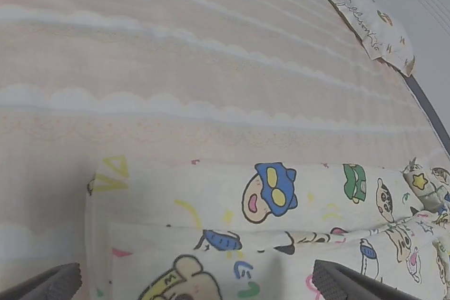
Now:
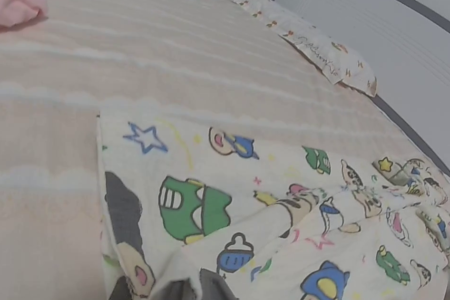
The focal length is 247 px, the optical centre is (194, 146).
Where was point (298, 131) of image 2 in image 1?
[335, 132]
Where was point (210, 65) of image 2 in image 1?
[244, 34]
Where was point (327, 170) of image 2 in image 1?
[362, 197]
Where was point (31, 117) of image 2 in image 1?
[5, 140]
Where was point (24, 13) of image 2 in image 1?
out of view
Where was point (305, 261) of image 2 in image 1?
out of view
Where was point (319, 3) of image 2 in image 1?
out of view
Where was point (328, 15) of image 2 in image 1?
out of view
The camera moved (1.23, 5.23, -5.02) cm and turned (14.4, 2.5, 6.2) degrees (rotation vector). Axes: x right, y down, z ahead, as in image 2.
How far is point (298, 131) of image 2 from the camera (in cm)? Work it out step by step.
Same point in image 1: (335, 132)
Lens distortion: too large to triangulate
Depth by eye: about 30.8 cm
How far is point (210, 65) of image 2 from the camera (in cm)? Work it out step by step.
Same point in image 1: (244, 34)
Lens distortion: too large to triangulate
Depth by eye: about 33.8 cm
